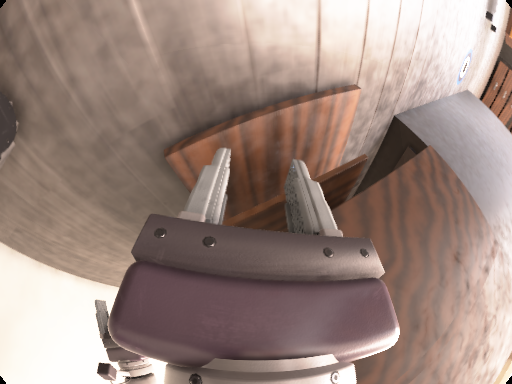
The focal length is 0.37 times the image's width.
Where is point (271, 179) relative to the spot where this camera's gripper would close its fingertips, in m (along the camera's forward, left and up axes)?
(0.336, -0.038, 0.014)

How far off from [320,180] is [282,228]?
0.476 feet

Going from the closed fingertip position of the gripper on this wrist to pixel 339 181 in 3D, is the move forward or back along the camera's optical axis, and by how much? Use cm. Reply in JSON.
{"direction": "forward", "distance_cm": 18.7}

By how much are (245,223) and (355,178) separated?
255mm

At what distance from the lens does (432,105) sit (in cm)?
61.2

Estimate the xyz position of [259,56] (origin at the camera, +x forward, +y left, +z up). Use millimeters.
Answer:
(257, -6, 223)

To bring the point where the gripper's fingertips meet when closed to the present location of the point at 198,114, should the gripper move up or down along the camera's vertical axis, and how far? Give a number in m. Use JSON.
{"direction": "up", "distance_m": 0.116}

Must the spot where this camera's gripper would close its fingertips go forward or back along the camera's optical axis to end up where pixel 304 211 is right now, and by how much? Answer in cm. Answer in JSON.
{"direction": "back", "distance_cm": 5.3}

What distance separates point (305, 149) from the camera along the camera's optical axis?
0.449m

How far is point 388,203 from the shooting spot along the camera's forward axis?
0.670 feet

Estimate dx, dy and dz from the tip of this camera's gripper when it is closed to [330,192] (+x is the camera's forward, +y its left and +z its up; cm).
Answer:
(21.0, -14.8, -2.0)

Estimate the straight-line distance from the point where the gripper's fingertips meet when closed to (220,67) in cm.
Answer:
20.9

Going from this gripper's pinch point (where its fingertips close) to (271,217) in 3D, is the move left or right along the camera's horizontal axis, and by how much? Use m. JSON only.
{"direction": "right", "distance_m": 0.024}

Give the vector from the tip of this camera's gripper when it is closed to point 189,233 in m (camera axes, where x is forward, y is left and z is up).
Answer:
(-0.091, 0.025, -0.033)

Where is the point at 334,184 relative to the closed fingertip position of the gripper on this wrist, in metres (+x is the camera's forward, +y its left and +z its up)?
(0.187, -0.147, -0.004)

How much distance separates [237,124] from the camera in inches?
12.31

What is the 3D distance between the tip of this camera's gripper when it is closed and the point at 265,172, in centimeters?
30.3

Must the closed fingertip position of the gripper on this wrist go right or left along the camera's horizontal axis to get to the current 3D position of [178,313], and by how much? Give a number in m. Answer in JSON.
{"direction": "left", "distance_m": 0.022}

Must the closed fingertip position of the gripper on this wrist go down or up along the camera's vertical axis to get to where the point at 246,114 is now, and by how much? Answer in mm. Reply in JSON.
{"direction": "up", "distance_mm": 122}
